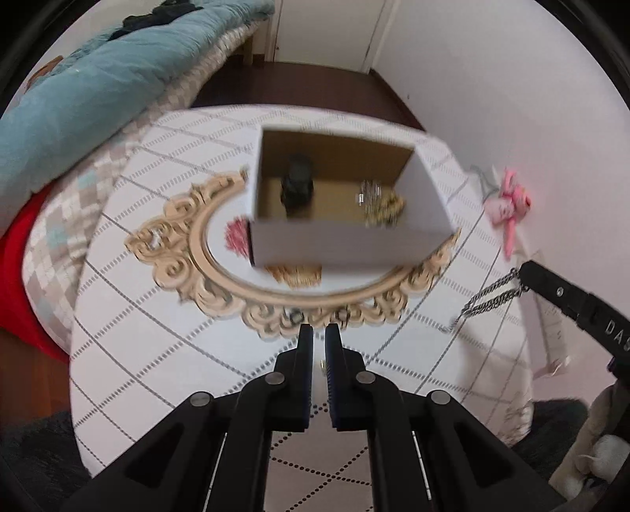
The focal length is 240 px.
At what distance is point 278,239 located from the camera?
0.592 feet

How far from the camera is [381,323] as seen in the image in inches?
8.55

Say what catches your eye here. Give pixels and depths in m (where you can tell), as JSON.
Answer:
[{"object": "table", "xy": [164, 354], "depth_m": 0.167}, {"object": "open box", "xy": [345, 244], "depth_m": 0.196}, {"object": "silver chain", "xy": [490, 304]}]

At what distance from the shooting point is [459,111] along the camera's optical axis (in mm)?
846

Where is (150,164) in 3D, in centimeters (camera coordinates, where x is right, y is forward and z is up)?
(-22.5, 24.8, 14.0)

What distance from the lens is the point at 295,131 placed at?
213mm

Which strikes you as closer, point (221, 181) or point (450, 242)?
point (221, 181)

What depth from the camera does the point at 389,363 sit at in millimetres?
202

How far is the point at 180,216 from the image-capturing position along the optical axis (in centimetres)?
22.5

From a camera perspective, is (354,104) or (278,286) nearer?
(278,286)

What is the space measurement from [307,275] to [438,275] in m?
0.153

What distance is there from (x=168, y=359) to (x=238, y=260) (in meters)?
0.112

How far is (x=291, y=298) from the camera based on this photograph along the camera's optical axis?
0.211m

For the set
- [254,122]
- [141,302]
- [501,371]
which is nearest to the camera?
[141,302]

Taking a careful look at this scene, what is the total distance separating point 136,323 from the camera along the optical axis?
0.170 meters

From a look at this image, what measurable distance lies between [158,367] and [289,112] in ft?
1.305

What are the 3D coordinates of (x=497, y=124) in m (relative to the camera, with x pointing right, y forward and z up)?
(0.738, 0.648, 0.586)

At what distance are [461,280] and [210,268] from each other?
28.0 centimetres
